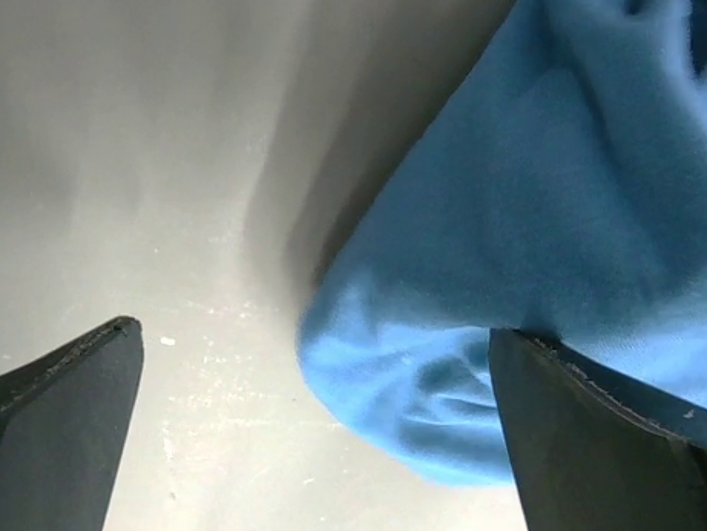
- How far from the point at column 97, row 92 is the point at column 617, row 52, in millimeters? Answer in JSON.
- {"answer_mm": 121}
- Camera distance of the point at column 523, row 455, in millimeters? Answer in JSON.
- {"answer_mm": 127}
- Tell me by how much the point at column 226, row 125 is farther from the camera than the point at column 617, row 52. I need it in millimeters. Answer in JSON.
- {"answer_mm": 33}
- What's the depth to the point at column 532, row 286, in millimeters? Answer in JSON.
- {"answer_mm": 129}
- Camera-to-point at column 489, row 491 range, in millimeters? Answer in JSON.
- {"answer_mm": 354}
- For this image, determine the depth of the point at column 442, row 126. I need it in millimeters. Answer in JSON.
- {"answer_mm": 153}
